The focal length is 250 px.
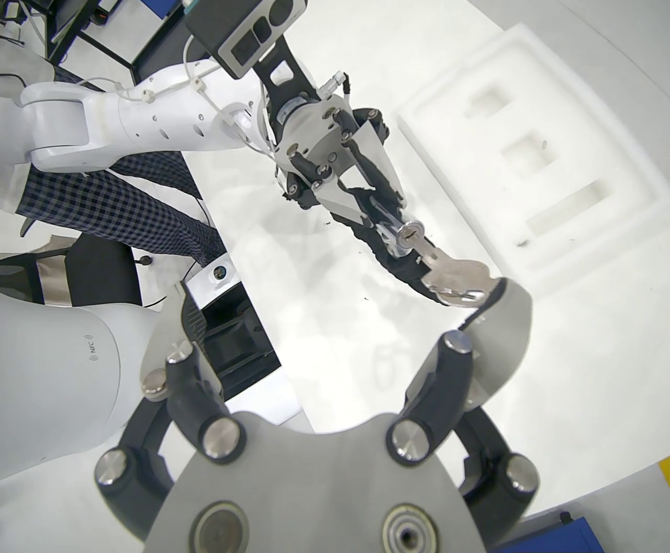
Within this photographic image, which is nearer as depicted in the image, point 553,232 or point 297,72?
point 297,72

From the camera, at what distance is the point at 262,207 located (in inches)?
19.29

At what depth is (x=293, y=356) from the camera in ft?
1.483

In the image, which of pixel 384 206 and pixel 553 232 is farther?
pixel 553 232

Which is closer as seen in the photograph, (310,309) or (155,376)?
(155,376)

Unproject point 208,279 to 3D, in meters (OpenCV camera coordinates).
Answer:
(-0.398, 0.045, 0.837)

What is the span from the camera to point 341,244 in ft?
1.407

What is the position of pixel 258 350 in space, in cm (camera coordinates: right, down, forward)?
(-22.4, 28.2, 82.7)

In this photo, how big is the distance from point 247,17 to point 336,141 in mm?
90

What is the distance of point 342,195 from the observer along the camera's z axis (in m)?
0.167

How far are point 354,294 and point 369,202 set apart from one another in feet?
0.886

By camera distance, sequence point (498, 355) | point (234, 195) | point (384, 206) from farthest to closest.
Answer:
1. point (234, 195)
2. point (384, 206)
3. point (498, 355)

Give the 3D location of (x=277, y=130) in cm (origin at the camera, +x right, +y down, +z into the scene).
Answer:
(-4.5, -12.7, 23.0)

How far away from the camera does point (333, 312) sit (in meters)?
0.430

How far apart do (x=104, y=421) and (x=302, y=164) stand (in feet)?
1.404

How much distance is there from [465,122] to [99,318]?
0.606 m

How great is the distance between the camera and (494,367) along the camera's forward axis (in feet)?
0.233

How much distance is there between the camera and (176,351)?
85 millimetres

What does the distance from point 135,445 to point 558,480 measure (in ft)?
1.637

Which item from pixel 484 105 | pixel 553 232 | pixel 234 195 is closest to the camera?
pixel 553 232

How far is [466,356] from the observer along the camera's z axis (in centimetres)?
7.2

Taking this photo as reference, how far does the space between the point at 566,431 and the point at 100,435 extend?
25.16 inches

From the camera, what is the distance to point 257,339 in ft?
2.732
